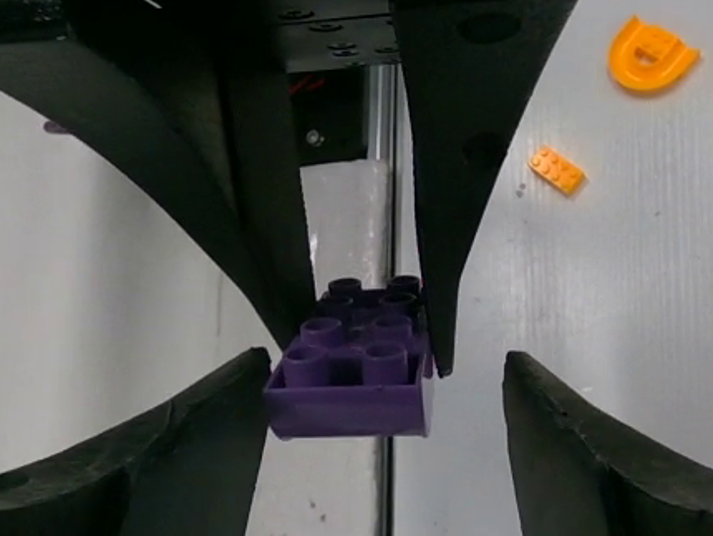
- Depth reading at the surface at (282, 263)?
- Roughly 14.8 centimetres.
- How far does the camera sit from the surface at (113, 520)?
- Roughly 7.4 centimetres.
- How long would a straight line from the surface at (113, 520) to the surface at (254, 472) be?
- Roughly 6.3 centimetres.
- Depth reading at the surface at (254, 472)?
- Roughly 13.5 centimetres.
- Is the surface at (80, 165) nearer the camera than the surface at (491, 112) is? (Y/N)
- N.
- Estimate the distance from the camera to the surface at (670, 294).
- Roughly 35.1 centimetres.
